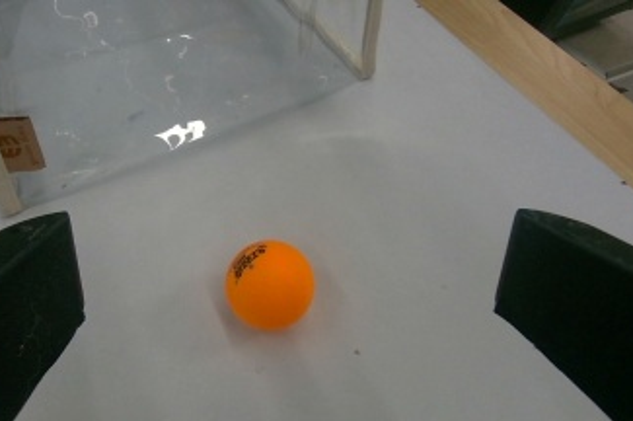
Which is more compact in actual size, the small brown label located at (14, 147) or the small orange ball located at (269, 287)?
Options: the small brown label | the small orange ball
the small brown label
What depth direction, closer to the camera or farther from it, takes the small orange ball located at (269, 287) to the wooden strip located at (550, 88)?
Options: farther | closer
farther
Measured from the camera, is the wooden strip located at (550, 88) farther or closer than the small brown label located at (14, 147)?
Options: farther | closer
farther
